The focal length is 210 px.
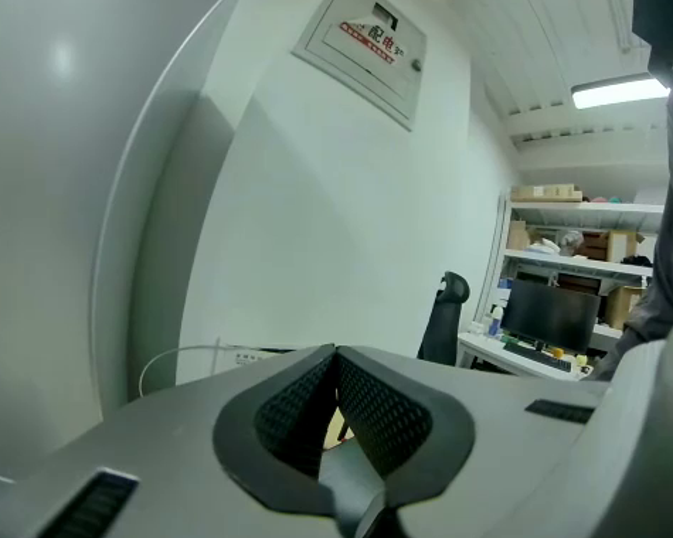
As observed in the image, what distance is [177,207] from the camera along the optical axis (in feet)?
1.786

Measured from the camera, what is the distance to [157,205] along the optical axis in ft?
1.698

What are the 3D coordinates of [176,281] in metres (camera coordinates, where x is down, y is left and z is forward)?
(0.050, 0.498, 0.583)

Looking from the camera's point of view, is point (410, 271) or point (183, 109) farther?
point (410, 271)

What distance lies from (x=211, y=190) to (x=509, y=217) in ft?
7.165

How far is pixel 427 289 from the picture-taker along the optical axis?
87.1cm

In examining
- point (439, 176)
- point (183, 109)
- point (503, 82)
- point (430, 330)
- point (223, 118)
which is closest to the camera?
point (183, 109)

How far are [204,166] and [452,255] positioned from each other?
1.444 metres

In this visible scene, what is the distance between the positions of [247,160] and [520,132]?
277.9cm

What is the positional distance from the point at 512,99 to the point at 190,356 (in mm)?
3078

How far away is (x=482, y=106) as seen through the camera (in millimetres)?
1333

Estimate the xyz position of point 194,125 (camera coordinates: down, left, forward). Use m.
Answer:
(-0.435, 0.450, 0.504)

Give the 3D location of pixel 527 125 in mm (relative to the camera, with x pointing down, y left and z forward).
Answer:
(-1478, -2084, 1501)

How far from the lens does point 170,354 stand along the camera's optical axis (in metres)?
0.521

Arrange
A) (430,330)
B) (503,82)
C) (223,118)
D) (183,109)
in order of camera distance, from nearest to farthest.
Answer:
1. (183,109)
2. (223,118)
3. (430,330)
4. (503,82)

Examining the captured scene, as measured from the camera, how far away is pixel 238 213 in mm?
466

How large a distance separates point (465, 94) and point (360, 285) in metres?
1.148

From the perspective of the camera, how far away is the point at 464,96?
0.795m

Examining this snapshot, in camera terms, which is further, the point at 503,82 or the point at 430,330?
the point at 503,82

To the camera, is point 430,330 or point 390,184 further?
point 430,330

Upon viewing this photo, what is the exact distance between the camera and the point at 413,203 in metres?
0.729

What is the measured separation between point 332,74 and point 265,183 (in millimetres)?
394

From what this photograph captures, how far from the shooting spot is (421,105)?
0.660 m
